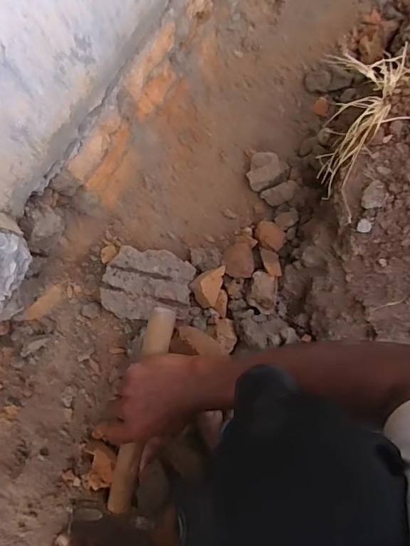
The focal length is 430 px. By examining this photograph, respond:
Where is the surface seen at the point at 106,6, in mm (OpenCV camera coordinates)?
(-102, -277, 444)

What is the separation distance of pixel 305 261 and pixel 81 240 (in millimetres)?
376

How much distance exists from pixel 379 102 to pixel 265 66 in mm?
298

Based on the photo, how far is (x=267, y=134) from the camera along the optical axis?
30.45 inches

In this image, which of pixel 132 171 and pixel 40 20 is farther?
pixel 132 171

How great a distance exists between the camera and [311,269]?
26.04 inches

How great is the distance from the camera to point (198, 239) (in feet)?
2.474

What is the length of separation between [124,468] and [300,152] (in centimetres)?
58.3

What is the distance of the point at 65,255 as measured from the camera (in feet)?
2.294

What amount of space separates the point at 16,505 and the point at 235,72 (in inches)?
33.04

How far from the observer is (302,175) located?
30.05 inches

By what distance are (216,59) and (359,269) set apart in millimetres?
463

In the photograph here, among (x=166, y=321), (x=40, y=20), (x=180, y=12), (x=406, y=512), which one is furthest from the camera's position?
(x=180, y=12)

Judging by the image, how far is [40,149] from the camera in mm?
488

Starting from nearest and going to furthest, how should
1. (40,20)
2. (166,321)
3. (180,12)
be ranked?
(40,20)
(166,321)
(180,12)

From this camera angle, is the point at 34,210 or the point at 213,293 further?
the point at 213,293

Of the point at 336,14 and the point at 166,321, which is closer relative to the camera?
the point at 166,321

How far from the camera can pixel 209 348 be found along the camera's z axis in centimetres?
68.2

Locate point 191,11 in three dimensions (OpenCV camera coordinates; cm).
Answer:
(-1.9, -37.8, 61.9)

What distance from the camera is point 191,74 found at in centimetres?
77.0

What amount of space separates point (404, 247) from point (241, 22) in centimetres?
52.3

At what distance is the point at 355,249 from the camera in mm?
568

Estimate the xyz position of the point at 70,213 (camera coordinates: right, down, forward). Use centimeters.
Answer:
(-21.3, -9.4, 68.1)
